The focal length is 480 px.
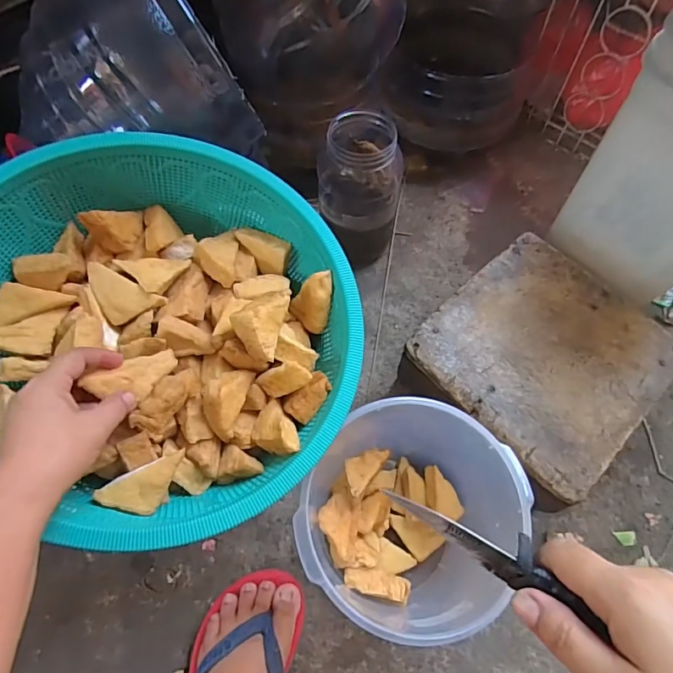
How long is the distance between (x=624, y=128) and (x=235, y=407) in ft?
1.694

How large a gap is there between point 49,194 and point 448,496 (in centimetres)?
51.7

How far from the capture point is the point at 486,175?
0.842 meters

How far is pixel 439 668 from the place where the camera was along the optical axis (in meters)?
0.525

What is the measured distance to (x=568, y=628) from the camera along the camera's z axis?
220 mm

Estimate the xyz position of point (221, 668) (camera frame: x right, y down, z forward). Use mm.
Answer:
(-115, 332, 478)

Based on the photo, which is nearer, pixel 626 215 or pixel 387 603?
pixel 387 603

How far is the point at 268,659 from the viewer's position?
1.566ft

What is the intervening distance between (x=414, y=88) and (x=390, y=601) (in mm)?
729

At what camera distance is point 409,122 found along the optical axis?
0.784 m

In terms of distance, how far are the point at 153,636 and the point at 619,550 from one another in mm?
554

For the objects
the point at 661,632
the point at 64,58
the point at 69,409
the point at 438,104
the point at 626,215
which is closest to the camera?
the point at 661,632

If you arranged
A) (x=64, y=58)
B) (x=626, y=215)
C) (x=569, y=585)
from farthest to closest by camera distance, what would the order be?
1. (x=626, y=215)
2. (x=64, y=58)
3. (x=569, y=585)

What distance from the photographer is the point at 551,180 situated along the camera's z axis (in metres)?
0.828

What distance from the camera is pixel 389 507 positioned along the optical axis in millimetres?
564

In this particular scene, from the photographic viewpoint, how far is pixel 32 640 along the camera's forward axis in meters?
0.520

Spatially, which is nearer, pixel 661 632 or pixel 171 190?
pixel 661 632

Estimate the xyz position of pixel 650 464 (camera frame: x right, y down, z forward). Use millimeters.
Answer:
(413, 168, 629)

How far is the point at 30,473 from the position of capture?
0.991 feet

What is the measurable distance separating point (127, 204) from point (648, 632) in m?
0.532

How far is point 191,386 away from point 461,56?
81.5cm

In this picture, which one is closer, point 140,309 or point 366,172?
point 140,309

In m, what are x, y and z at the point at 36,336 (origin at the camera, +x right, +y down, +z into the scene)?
(-0.278, 0.000, 0.444)
